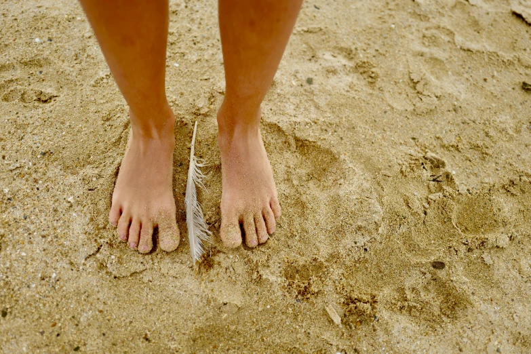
Operator: Tell me the distance from the viewpoint to the white feather at pixel (195,207).
Robot: approx. 67.8 cm
